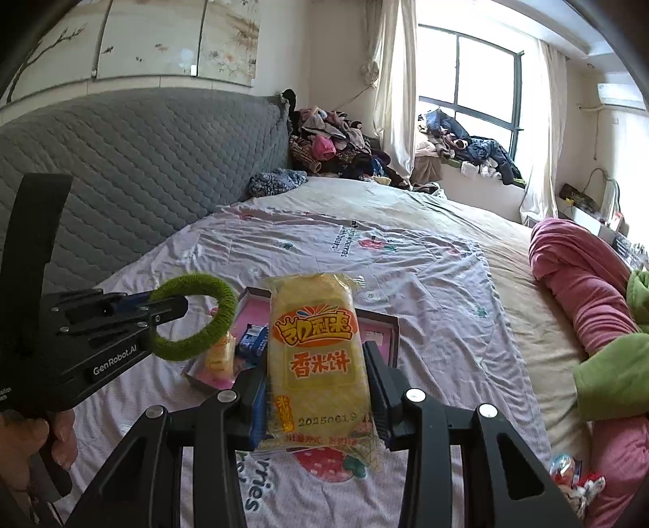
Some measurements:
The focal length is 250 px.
- To grasp the yellow rice-cracker packet at pixel (316, 364), what opening width is needed? Roughly is fine.
- Something like 4cm.
- how far between the box at pixel (253, 310) and the yellow rice-cracker packet at pixel (316, 364)
Roughly is fine.
- It's about 41cm.
- Checking: how far is the yellow rice-cracker packet at pixel (316, 364) from my camera right now? Roughly is fine.
- 9cm from the camera.
- the box at pixel (253, 310) or the bedsheet at pixel (458, 351) nearer to camera
- The bedsheet is the nearer one.
